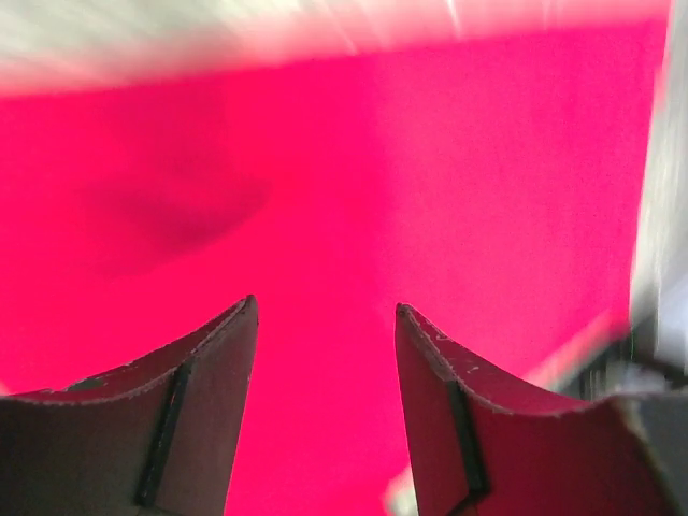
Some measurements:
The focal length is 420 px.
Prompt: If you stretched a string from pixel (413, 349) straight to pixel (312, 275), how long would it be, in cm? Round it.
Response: 14

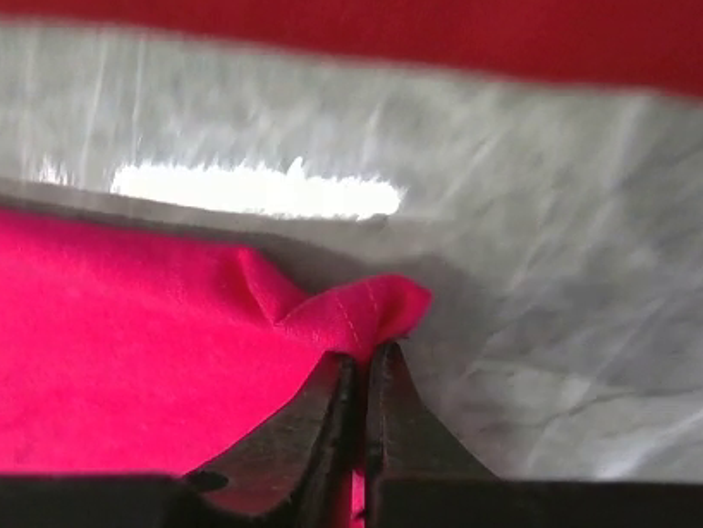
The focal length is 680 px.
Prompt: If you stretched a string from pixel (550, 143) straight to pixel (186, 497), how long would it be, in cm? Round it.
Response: 11

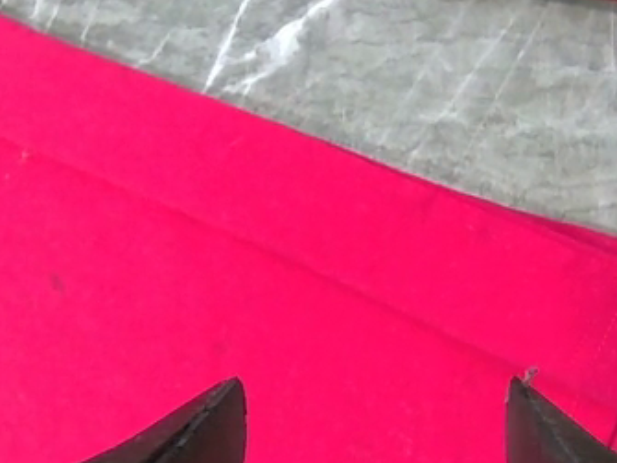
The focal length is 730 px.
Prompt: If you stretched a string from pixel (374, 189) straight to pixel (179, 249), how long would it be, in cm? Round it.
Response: 9

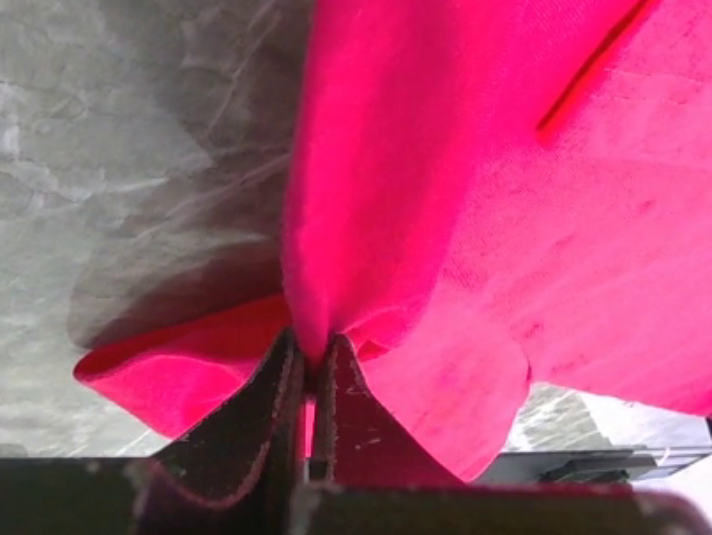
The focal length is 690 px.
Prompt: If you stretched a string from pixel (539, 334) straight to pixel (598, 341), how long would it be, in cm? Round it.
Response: 5

